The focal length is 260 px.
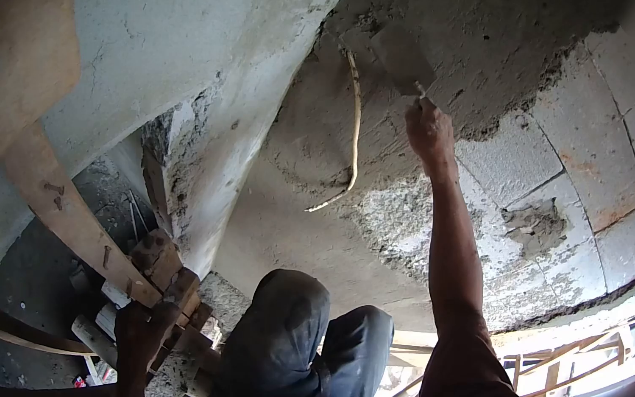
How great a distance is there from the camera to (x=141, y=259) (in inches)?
11.13

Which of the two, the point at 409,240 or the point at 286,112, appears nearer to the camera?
the point at 286,112

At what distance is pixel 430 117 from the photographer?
353 mm

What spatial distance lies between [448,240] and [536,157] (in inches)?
12.91

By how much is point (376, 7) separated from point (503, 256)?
71.2 cm

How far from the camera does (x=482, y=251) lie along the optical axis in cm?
63.3

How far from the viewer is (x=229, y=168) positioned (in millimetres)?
683

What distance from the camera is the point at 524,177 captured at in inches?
17.65

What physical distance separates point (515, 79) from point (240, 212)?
43.06 inches

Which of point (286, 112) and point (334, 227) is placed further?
point (334, 227)

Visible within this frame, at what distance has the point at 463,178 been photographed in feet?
1.784

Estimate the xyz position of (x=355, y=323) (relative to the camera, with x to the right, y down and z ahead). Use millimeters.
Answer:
(84, 284, 541)

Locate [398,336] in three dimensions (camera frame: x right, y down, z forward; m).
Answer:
(0.472, 0.815, 1.334)

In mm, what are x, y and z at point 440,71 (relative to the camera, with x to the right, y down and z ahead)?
(228, -237, 407)

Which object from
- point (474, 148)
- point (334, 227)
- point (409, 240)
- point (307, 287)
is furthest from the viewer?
point (334, 227)

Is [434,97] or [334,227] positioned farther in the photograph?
[334,227]

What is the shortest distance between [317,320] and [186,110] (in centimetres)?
37.5

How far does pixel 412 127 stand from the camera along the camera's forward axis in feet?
1.216

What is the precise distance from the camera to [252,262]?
4.935 feet

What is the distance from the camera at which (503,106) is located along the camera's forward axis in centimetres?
37.9

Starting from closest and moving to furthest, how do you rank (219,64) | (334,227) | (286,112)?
(219,64)
(286,112)
(334,227)

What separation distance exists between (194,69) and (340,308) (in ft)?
4.250

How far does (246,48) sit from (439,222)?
371 mm
